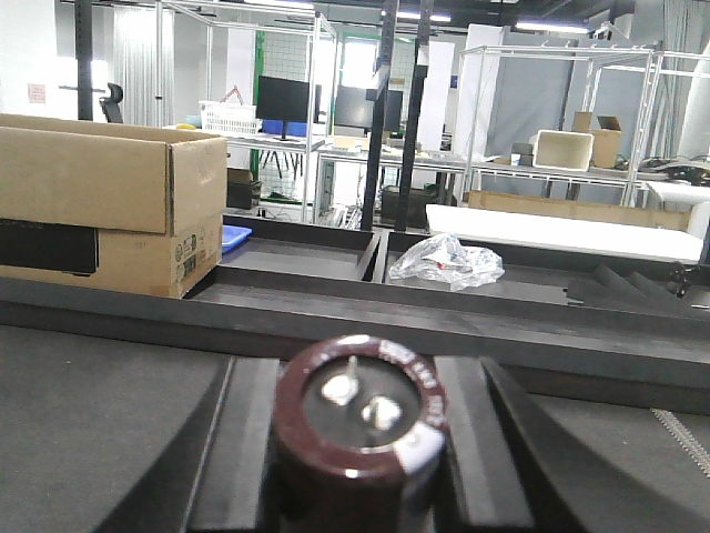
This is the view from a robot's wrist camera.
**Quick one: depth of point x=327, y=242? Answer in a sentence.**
It's 1.765 m away.

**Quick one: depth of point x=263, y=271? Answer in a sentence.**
It's 1.074 m away.

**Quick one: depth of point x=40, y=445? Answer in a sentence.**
It's 0.578 m away.

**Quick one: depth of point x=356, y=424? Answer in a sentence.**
It's 0.083 m away.

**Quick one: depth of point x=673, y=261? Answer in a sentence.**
It's 1.748 m away.

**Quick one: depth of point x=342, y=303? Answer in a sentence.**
It's 1.044 m away.

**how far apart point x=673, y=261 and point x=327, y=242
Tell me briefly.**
About 1.096 m apart.

